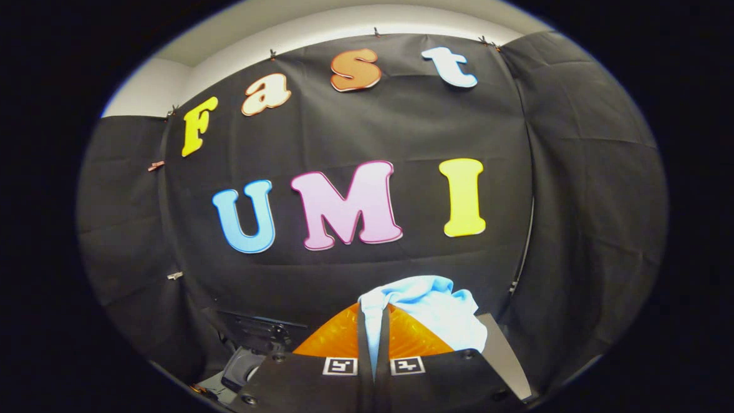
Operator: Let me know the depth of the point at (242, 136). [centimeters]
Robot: 68.9 cm
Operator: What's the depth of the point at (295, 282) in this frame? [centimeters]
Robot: 73.1 cm
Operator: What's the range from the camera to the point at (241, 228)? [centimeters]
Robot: 73.0 cm
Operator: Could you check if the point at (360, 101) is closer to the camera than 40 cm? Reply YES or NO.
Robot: NO
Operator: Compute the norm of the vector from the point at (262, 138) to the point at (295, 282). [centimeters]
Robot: 66.5 cm
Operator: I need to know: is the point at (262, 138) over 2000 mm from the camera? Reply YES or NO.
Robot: NO
